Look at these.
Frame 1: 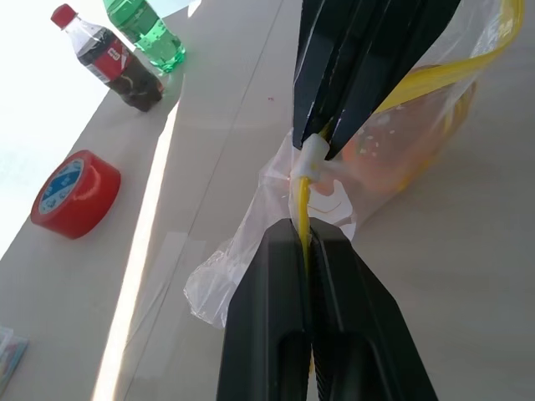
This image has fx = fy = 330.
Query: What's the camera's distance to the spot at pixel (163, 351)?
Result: 0.258 meters
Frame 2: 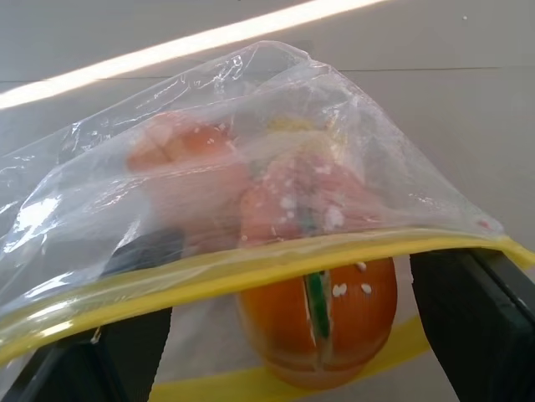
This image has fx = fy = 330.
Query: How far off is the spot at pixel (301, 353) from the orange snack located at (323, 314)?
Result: 0.011 meters
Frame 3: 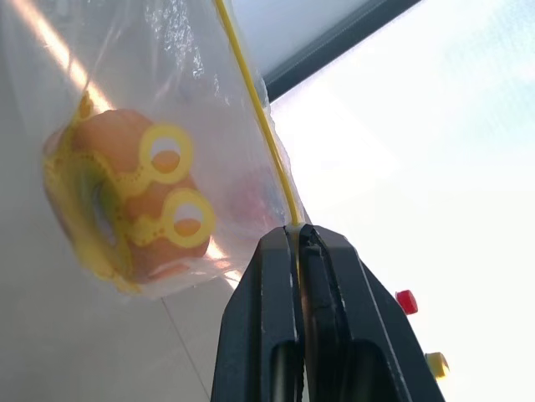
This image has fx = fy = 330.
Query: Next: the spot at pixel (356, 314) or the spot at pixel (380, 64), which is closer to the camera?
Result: The spot at pixel (356, 314)
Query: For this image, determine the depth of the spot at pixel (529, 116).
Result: 0.665 meters
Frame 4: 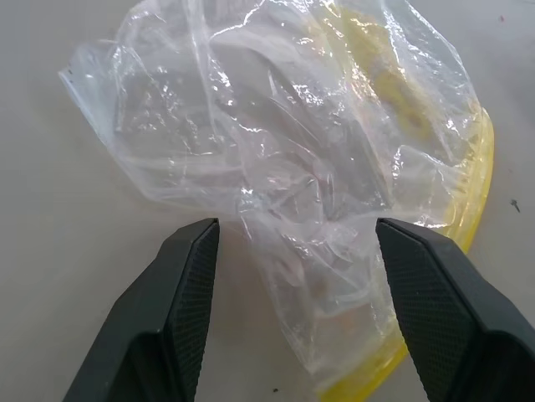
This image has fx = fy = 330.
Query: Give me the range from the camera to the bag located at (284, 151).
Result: 0.127 meters
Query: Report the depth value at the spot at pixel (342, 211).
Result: 0.122 meters
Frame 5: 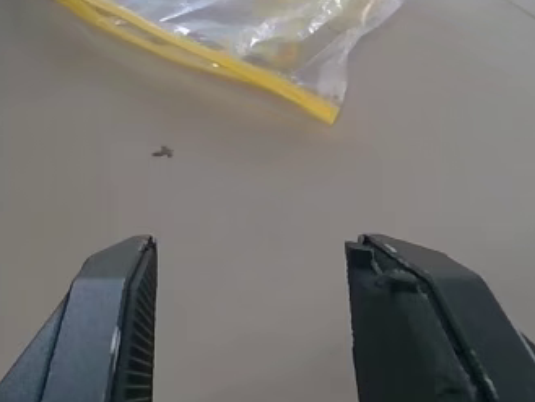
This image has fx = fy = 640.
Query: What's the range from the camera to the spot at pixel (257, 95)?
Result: 0.294 meters
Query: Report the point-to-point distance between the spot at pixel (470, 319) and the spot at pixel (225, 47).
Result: 0.259 meters
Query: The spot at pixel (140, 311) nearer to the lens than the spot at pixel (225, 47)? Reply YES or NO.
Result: YES
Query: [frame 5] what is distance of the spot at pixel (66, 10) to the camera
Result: 0.326 meters
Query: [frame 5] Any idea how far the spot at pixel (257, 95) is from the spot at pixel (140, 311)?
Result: 0.227 meters
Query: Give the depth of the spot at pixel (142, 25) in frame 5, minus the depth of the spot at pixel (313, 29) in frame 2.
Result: 0.087 meters
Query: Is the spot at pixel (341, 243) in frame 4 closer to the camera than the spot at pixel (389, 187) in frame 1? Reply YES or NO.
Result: YES
